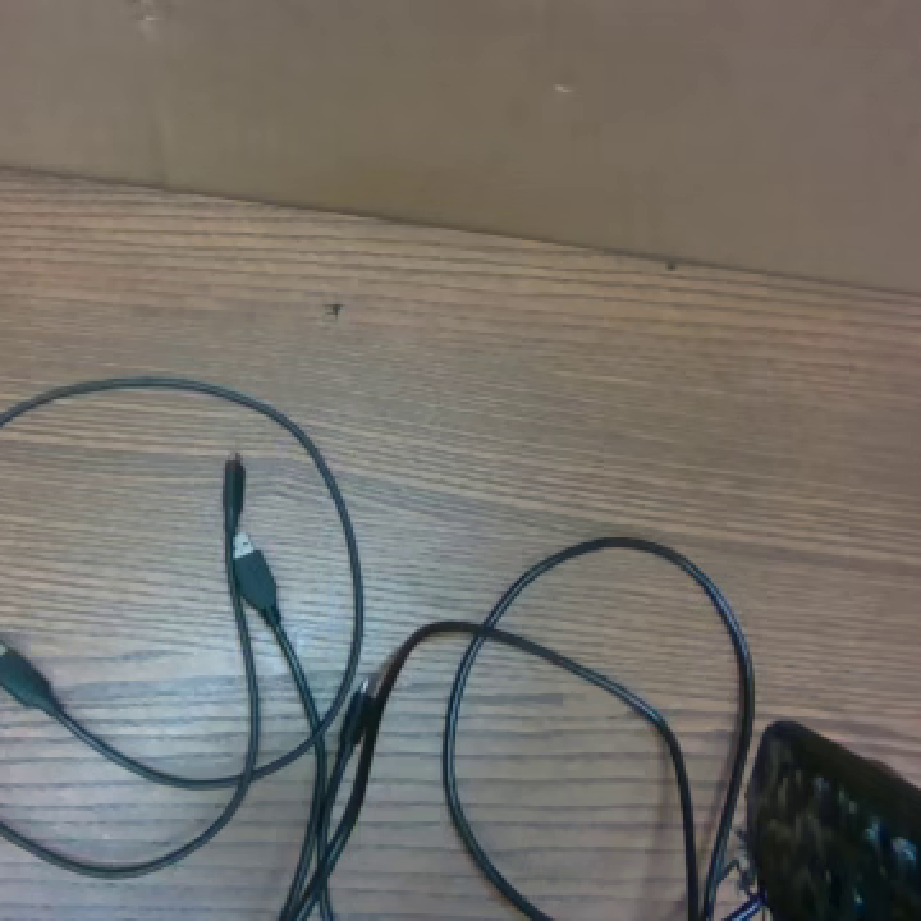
The distance from the gripper fingertips to the small connector at x=14, y=674 is what? Tell me briefly. The fingertips are 12.9 inches from the small connector at x=14, y=674.
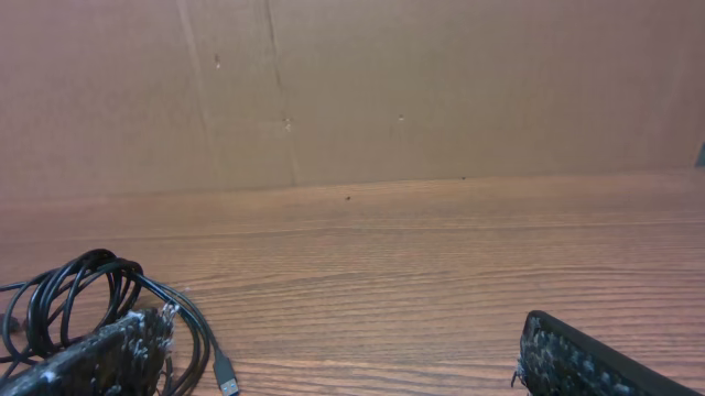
The distance from the gripper fingertips to the small connector at x=224, y=370 is what? Tell me briefly. The fingertips are 10.1 inches from the small connector at x=224, y=370.
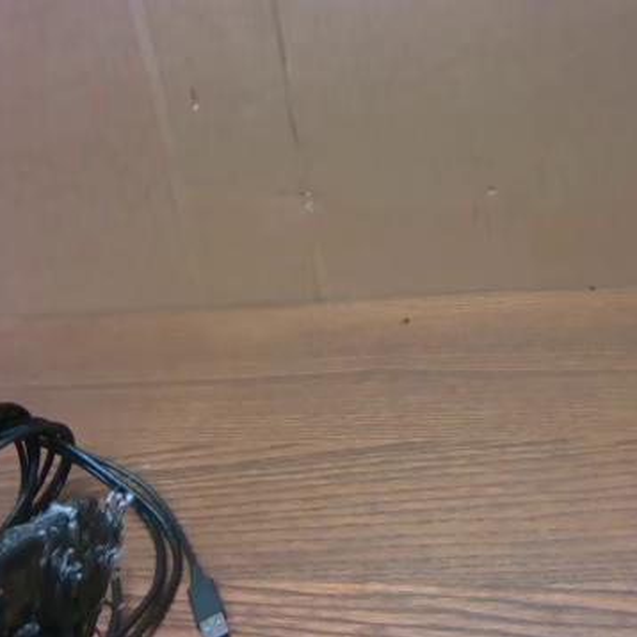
The distance from the gripper fingertips to the small connector at x=205, y=598 is what? Tell me briefly. The fingertips are 10.1 inches from the small connector at x=205, y=598.
